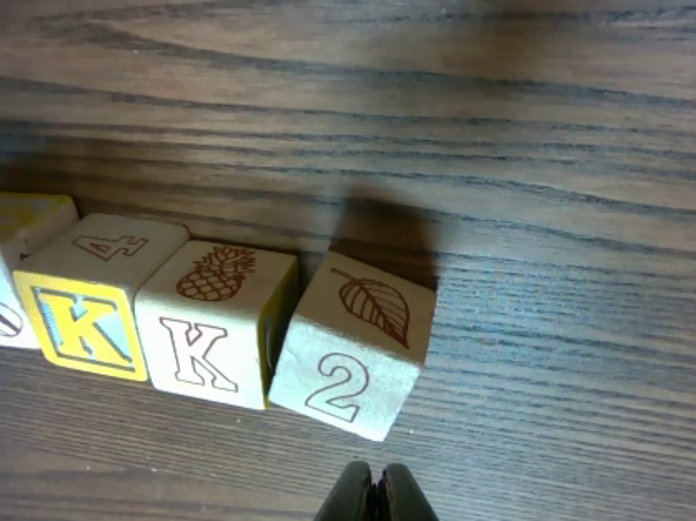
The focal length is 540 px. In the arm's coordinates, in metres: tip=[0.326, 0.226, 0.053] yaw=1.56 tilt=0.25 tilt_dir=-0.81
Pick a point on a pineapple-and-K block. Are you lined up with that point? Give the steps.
Pineapple-and-K block: at (217, 298)
Going straight down, the gripper lands at: (396, 380)
Gap right in the image ~ -0.042 m
Gap up in the image ~ 0.013 m
Image right, in the arm's axes = (cos(yaw), sin(yaw)) = (cos(1.56), sin(1.56)) = (0.011, 1.000)
Image up, in the arm's axes = (-sin(yaw), cos(yaw)) = (-1.000, 0.011)
Move = gap right * image right + gap up * image up = -0.042 * (0.011, 1.000) + 0.013 * (-1.000, 0.011) = (-0.013, -0.042) m
New position = tip + move = (0.326, 0.226) + (-0.013, -0.042) = (0.313, 0.184) m
Distance to move = sqrt((-0.013)**2 + (-0.042)**2) = 0.044 m
Lined up (within 0.02 m)? 0.044 >= 0.02, so no
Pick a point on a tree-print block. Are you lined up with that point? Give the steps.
Tree-print block: at (357, 337)
Going straight down, the gripper lands at: (396, 380)
Gap right in the image ~ -0.008 m
Gap up in the image ~ 0.010 m
Image right, in the arm's axes = (cos(yaw), sin(yaw)) = (cos(1.56), sin(1.56)) = (0.011, 1.000)
Image up, in the arm's axes = (-sin(yaw), cos(yaw)) = (-1.000, 0.011)
Move = gap right * image right + gap up * image up = -0.008 * (0.011, 1.000) + 0.010 * (-1.000, 0.011) = (-0.010, -0.008) m
New position = tip + move = (0.326, 0.226) + (-0.010, -0.008) = (0.316, 0.218) m
Distance to move = sqrt((-0.010)**2 + (-0.008)**2) = 0.013 m
Lined up (within 0.02 m)? 0.013 < 0.02, so yes
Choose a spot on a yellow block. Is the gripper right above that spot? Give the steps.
Yellow block: at (80, 313)
Going straight down, the gripper lands at: (396, 380)
Gap right in the image ~ -0.075 m
Gap up in the image ~ 0.006 m
Image right, in the arm's axes = (cos(yaw), sin(yaw)) = (cos(1.56), sin(1.56)) = (0.011, 1.000)
Image up, in the arm's axes = (-sin(yaw), cos(yaw)) = (-1.000, 0.011)
Move = gap right * image right + gap up * image up = -0.075 * (0.011, 1.000) + 0.006 * (-1.000, 0.011) = (-0.007, -0.075) m
New position = tip + move = (0.326, 0.226) + (-0.007, -0.075) = (0.319, 0.151) m
Distance to move = sqrt((-0.007)**2 + (-0.075)**2) = 0.075 m
Lined up (within 0.02 m)? 0.075 >= 0.02, so no
